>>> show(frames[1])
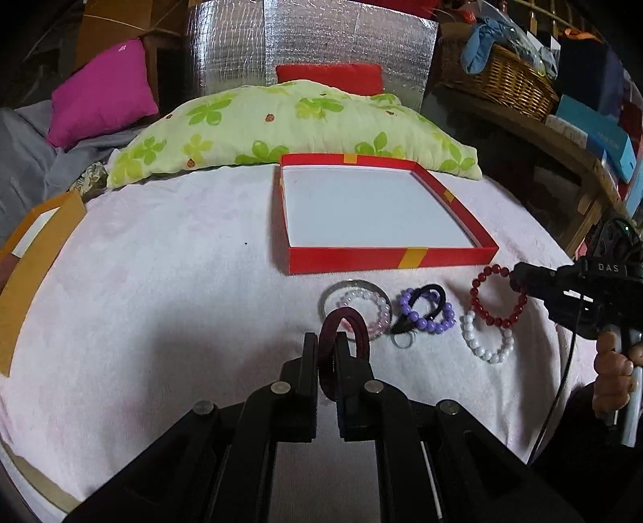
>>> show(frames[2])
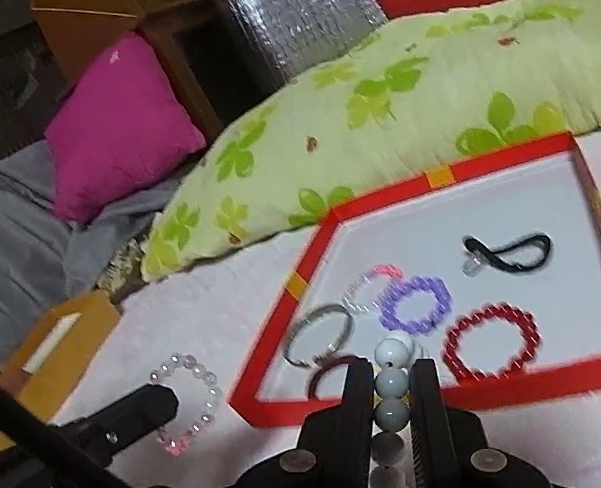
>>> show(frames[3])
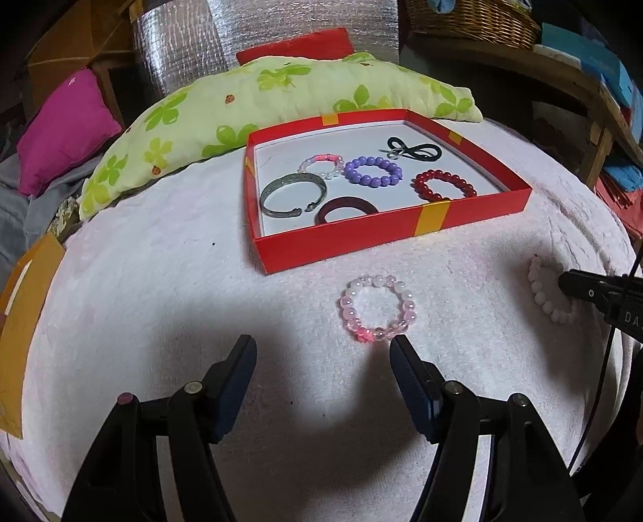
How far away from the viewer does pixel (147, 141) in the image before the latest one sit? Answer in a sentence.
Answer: It's 92.1 centimeters away.
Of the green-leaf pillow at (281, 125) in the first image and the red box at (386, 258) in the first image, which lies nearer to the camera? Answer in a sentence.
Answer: I'd say the red box.
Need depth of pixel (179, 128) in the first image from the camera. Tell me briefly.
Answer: 37.4 centimeters or so.
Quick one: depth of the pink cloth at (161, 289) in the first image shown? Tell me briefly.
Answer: Estimated at 21.0 centimeters.
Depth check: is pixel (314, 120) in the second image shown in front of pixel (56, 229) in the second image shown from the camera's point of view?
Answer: yep
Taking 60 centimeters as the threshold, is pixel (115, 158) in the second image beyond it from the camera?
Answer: yep
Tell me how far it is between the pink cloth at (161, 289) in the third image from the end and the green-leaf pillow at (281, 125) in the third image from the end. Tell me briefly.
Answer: About 36.7 centimeters apart.
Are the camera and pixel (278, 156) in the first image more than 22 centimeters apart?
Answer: yep
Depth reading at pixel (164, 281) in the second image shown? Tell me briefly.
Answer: Roughly 73.2 centimeters from the viewpoint.
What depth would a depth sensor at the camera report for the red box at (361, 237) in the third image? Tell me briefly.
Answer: Looks like 16.5 centimeters.
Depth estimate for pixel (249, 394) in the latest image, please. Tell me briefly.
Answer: Approximately 12.1 centimeters.
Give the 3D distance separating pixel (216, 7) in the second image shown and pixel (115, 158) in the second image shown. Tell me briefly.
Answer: Looks like 53.1 centimeters.
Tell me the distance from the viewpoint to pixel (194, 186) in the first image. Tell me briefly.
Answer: Approximately 36.1 centimeters.
